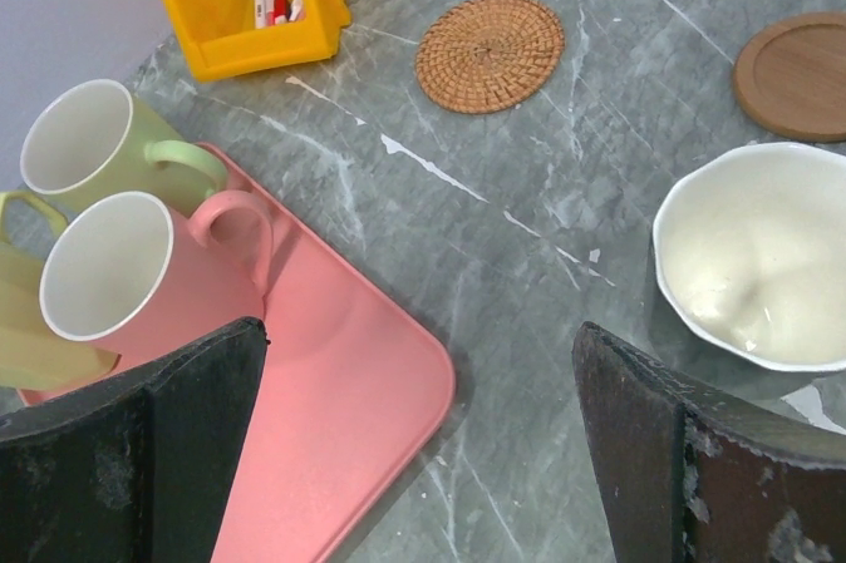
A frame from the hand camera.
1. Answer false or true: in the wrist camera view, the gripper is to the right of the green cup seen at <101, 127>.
true
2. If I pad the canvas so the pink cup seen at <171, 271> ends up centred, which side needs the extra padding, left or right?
left
